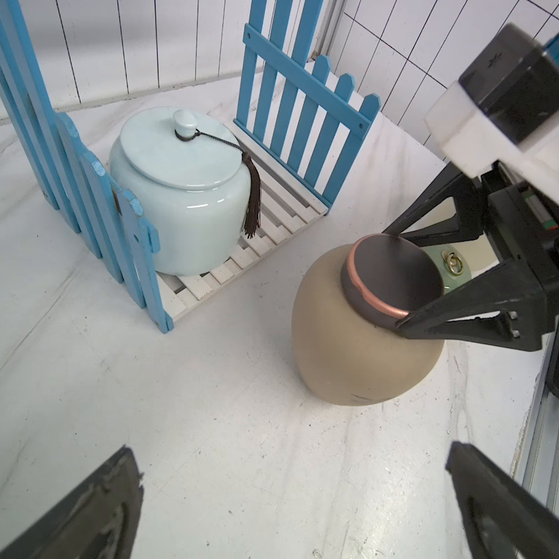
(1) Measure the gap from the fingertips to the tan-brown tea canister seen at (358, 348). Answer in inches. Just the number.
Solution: 4.9
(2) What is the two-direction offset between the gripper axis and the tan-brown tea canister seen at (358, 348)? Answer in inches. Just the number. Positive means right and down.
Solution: [1.9, 1.8]
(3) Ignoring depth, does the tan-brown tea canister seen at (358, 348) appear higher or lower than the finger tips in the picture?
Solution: higher
